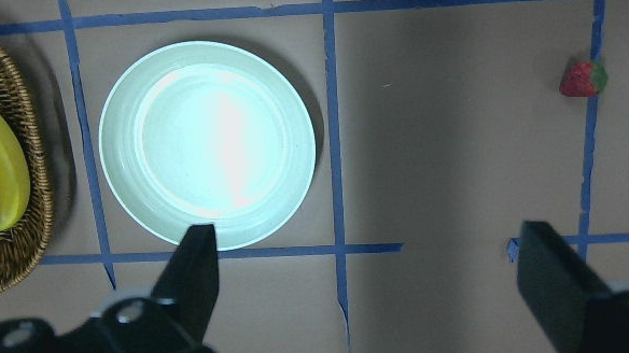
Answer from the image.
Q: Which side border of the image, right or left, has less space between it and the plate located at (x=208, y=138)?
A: left
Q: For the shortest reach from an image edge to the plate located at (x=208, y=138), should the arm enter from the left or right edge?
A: left
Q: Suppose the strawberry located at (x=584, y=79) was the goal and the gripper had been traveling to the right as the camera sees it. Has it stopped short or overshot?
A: stopped short
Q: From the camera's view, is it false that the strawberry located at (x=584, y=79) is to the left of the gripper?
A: yes
